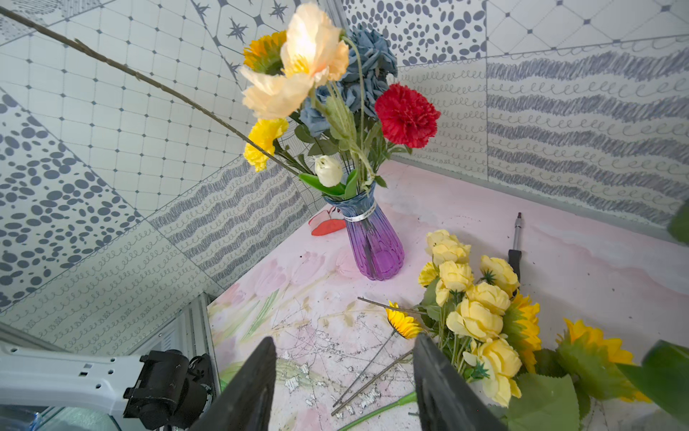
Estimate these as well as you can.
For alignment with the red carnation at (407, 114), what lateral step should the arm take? Roughly 2.7 in right.
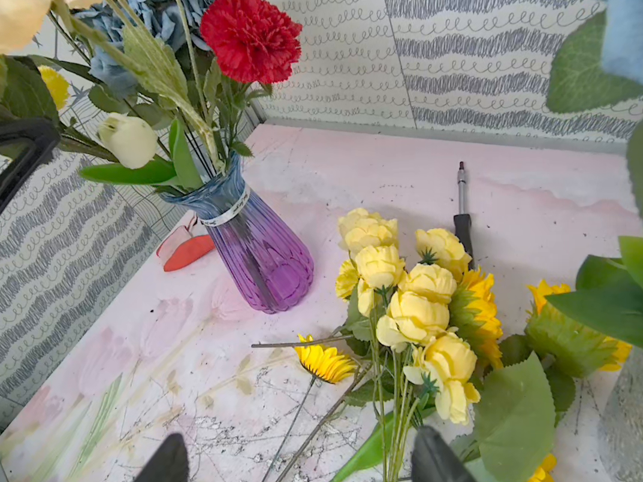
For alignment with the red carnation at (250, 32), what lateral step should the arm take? Roughly 1.3 in left.
